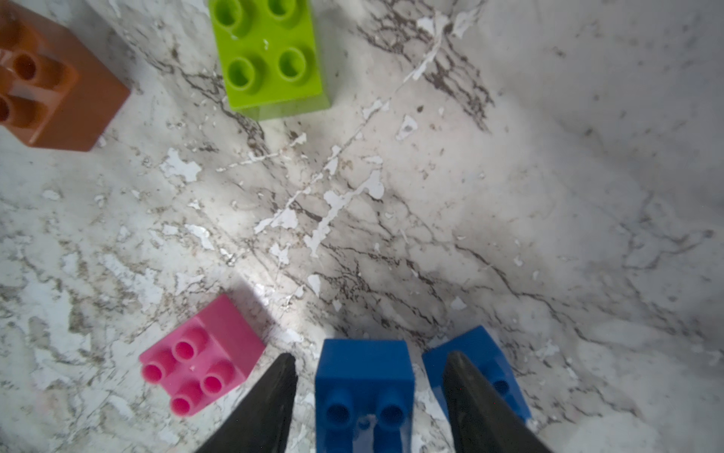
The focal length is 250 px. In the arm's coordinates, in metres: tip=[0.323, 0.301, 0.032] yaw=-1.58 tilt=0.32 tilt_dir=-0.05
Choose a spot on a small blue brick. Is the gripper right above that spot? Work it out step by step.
Small blue brick: at (473, 343)
Spot straight below the gripper: (365, 370)
Error right in the picture ≈ 0.046 m
Error up in the picture ≈ 0.001 m
Picture right, in the arm's axes = (cos(yaw), sin(yaw)) = (cos(-1.58), sin(-1.58)) = (-0.009, -1.000)
Picture up, in the arm's axes = (-sin(yaw), cos(yaw)) = (1.000, -0.009)
Move = error right × picture right + error up × picture up = 0.046 × (-0.009, -1.000) + 0.001 × (1.000, -0.009) = (0.001, -0.046) m
Goal = tip + move = (0.323, 0.301) + (0.001, -0.046) = (0.324, 0.255) m
Length of the move = √(0.001² + (-0.046)²) = 0.046 m
Lined up (within 0.02 m)? 0.046 ≥ 0.02, so no
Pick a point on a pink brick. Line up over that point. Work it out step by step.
Pink brick: at (204, 357)
Spot straight below the gripper: (365, 370)
Error right in the picture ≈ -0.064 m
Error up in the picture ≈ -0.001 m
Picture right, in the arm's axes = (cos(yaw), sin(yaw)) = (cos(-1.58), sin(-1.58)) = (-0.009, -1.000)
Picture up, in the arm's axes = (-sin(yaw), cos(yaw)) = (1.000, -0.009)
Move = error right × picture right + error up × picture up = -0.064 × (-0.009, -1.000) + (-0.001) × (1.000, -0.009) = (0.000, 0.064) m
Goal = tip + move = (0.323, 0.301) + (0.000, 0.064) = (0.323, 0.365) m
Length of the move = √(0.000² + 0.064²) = 0.064 m
Already lined up (within 0.02 m)? 0.064 ≥ 0.02, so no
